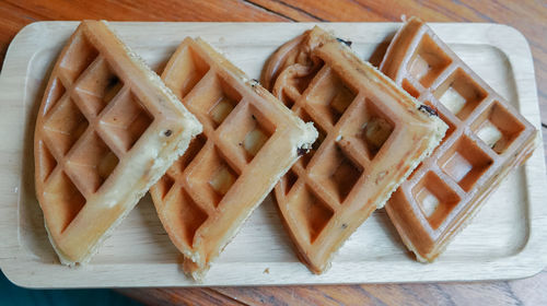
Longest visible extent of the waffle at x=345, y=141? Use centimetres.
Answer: 11.5
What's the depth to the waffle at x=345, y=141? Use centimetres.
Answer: 29.6
